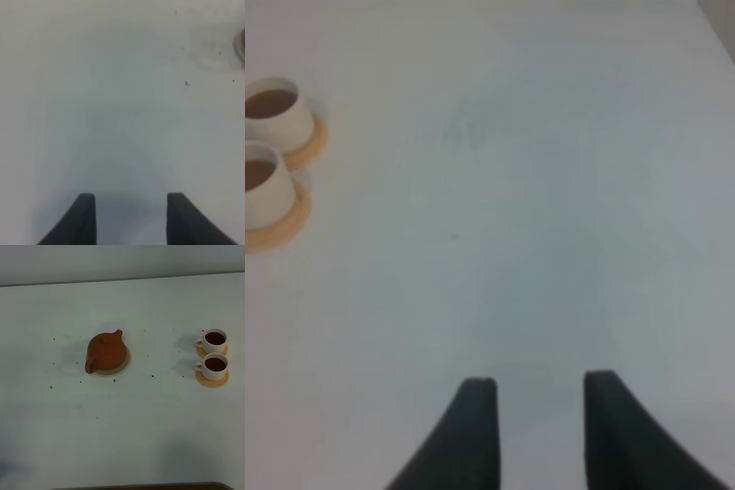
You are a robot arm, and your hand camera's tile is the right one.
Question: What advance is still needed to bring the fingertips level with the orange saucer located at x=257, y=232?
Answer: About 0.322 m along the axis.

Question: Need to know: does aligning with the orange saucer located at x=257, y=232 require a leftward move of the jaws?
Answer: yes

